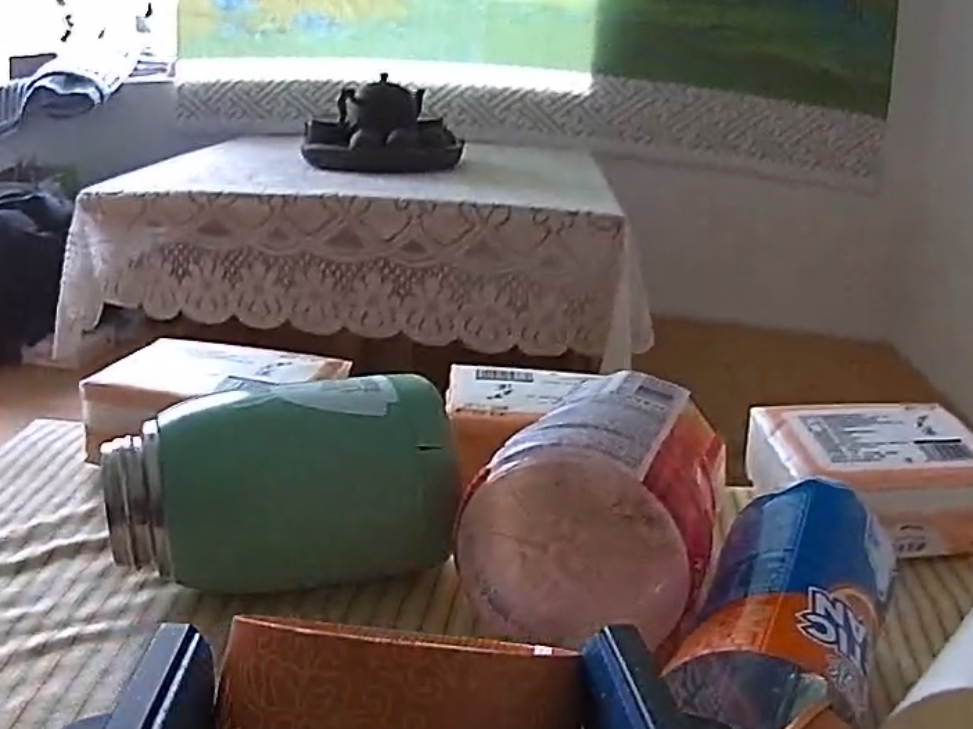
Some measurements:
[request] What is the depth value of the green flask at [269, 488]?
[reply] 29.0 cm
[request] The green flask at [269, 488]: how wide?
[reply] 7.3 cm
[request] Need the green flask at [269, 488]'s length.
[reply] 12.5 cm
